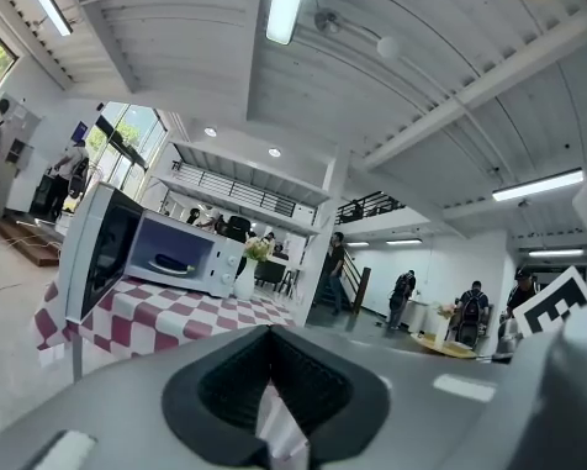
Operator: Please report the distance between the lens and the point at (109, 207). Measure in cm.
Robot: 21.3 centimetres
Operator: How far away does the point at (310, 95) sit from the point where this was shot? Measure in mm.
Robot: 1899 millimetres
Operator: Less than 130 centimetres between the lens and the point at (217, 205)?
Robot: no
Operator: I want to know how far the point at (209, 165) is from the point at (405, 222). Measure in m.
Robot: 4.068 metres
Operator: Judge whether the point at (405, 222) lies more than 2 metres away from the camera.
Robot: yes
